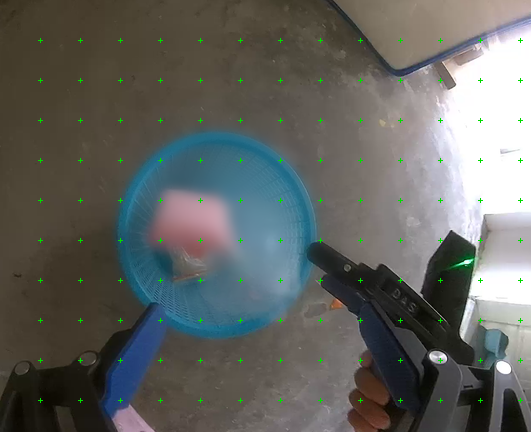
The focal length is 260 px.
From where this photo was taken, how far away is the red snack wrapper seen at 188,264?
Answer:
Looks like 44.2 cm.
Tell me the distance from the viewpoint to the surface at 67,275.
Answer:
Around 39.2 cm.
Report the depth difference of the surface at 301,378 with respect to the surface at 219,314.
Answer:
I'd say 24.2 cm.
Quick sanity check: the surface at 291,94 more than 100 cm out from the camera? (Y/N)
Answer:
N
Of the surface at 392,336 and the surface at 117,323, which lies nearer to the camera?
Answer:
It looks like the surface at 392,336 is nearer.
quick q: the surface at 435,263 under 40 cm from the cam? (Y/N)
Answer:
Y
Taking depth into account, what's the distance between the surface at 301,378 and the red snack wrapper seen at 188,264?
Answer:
Straight line: 41.7 cm.
